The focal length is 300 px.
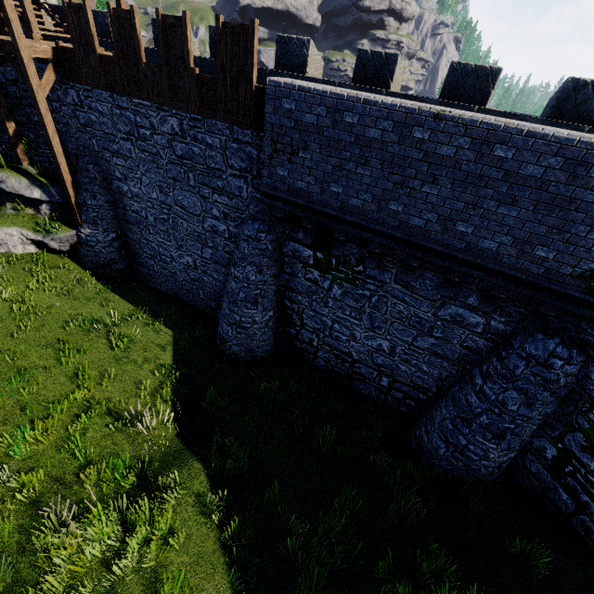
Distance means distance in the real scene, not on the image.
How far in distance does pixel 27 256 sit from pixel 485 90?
18017 mm

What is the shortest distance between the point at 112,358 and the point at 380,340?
9.04 m

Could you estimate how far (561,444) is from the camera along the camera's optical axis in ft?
23.4

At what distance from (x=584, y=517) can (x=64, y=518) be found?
1112 cm

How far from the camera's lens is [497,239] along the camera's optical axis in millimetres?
6145

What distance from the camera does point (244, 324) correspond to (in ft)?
34.2

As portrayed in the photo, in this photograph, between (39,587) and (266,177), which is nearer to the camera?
(39,587)

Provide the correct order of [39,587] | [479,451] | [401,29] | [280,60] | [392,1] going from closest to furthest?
[39,587] → [479,451] → [280,60] → [392,1] → [401,29]

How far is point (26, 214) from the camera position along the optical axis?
13.1 m

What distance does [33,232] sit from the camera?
12.8m

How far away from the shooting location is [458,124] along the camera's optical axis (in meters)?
5.54

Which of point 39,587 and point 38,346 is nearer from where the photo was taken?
point 39,587

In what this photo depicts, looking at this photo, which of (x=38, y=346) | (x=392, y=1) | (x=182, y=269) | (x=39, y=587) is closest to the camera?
(x=39, y=587)

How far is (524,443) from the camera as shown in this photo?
7.46 meters

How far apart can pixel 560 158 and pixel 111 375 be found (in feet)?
40.2

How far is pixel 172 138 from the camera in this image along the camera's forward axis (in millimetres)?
9664

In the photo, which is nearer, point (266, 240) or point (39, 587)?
point (39, 587)

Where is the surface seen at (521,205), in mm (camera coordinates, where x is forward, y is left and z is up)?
(5668, -4278, 1745)

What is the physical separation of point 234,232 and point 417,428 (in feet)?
29.0

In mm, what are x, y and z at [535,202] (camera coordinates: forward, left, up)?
(5543, -4443, 1758)

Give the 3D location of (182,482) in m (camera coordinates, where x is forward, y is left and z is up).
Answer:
(6.88, 2.65, -4.29)

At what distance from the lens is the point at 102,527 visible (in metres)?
5.90

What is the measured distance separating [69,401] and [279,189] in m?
8.30
